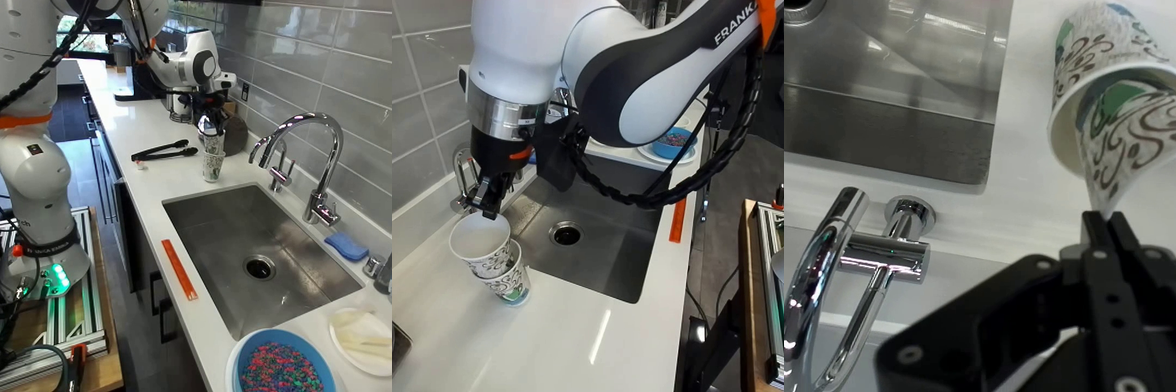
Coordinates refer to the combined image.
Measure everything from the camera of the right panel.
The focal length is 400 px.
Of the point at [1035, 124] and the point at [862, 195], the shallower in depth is the point at [862, 195].
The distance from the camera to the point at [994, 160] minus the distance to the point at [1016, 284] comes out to 28.1 cm.
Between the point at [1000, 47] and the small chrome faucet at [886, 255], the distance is 28.7 cm.
